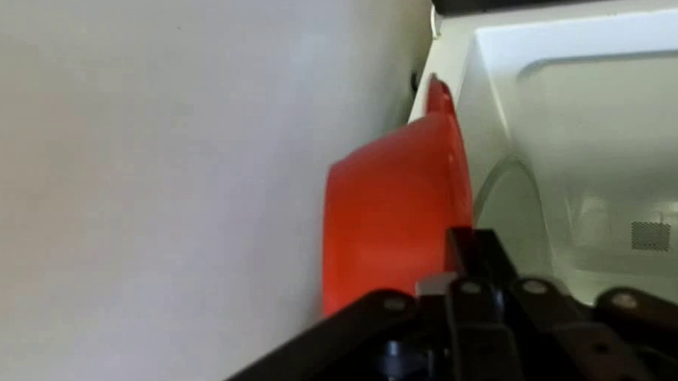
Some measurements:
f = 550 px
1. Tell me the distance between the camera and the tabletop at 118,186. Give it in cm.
21.2
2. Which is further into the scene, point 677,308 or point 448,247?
point 448,247
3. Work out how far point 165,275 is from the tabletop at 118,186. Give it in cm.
4.4
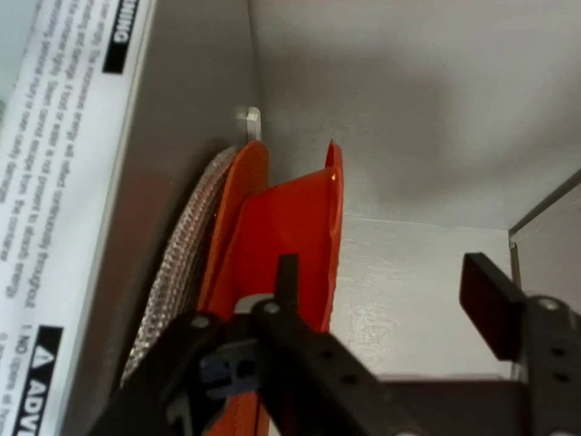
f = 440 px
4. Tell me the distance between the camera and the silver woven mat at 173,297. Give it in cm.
15.6
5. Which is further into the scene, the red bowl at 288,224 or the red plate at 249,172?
red plate
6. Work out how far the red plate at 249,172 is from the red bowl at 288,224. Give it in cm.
5.6
